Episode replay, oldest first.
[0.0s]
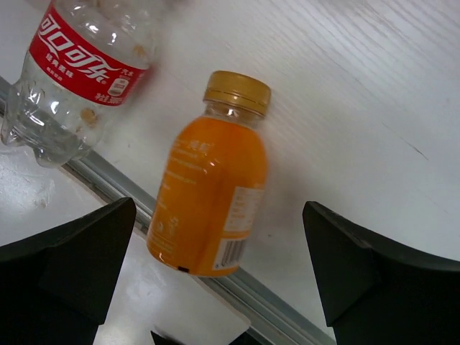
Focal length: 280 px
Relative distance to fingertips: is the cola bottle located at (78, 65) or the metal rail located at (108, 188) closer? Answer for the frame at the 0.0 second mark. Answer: I'd say the cola bottle.
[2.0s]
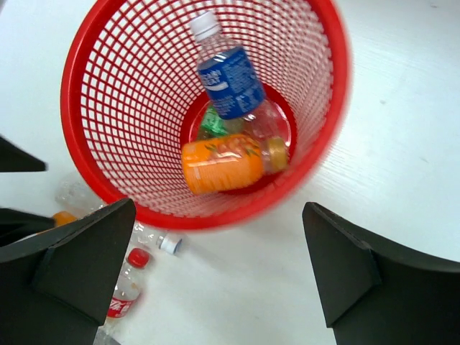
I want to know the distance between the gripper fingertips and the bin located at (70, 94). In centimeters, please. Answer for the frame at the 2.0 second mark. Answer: Close to 20.7 centimetres.
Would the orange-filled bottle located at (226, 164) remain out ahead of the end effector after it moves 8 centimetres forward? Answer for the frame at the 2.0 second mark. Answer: yes
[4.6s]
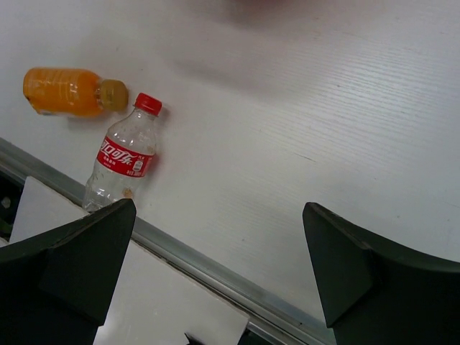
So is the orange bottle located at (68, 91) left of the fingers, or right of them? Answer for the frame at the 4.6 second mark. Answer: It's left for the orange bottle located at (68, 91).
